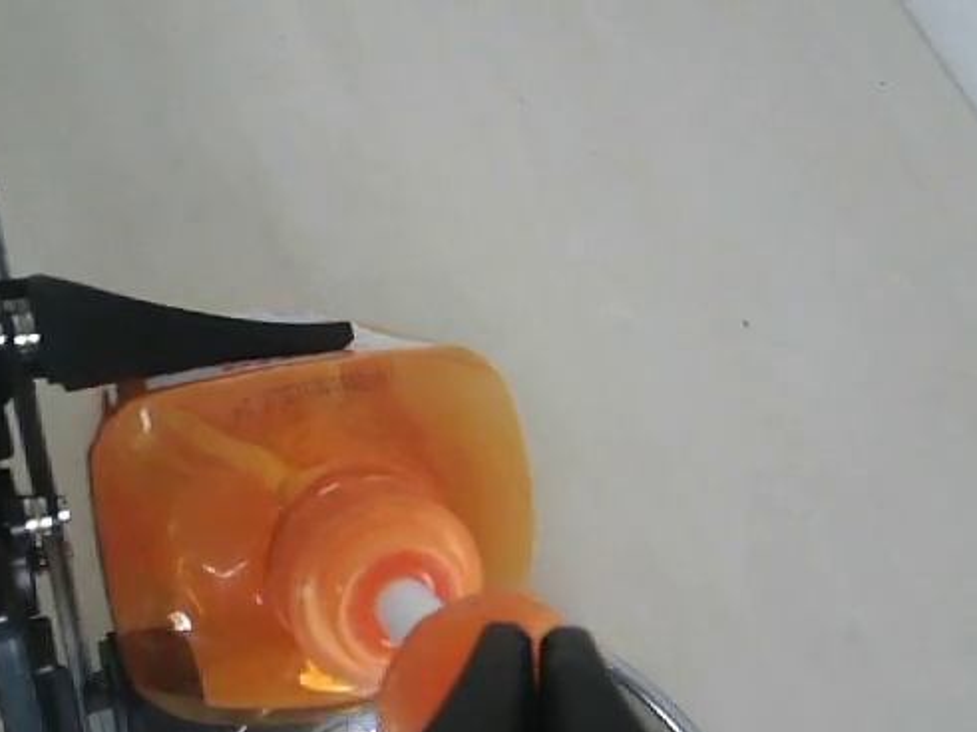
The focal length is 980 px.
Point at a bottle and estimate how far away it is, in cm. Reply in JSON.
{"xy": [267, 496], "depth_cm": 21.7}
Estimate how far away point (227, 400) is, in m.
0.223
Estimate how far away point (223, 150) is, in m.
0.438
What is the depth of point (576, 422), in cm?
42.2
